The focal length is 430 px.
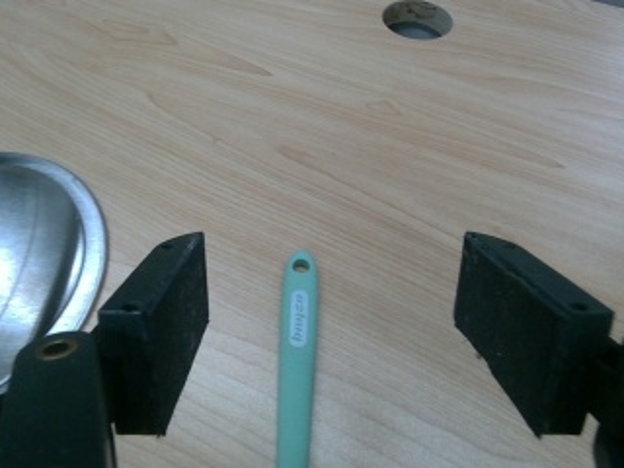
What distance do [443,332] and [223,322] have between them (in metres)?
0.092

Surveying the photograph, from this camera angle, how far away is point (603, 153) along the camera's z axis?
23.7 cm

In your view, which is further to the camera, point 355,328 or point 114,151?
point 114,151

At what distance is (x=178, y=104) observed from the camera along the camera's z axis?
24.7cm

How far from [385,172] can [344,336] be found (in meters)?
0.092

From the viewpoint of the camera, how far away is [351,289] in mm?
188

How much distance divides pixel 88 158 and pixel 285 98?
4.54 inches

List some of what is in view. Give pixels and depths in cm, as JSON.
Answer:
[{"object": "mint-green handle", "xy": [301, 342], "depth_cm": 16.7}]

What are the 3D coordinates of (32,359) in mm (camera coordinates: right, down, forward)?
(-42, 19, 62)

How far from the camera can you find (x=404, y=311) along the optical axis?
0.600 ft

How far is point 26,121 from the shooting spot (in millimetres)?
235

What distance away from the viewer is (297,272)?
19.0cm

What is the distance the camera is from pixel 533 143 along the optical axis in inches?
9.41

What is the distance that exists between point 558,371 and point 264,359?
0.119 m

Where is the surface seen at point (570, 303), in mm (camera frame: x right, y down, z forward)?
(42, 11, 70)

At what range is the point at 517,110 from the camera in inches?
9.96

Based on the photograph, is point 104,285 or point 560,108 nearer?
point 104,285

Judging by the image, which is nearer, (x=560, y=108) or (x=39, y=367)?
(x=39, y=367)
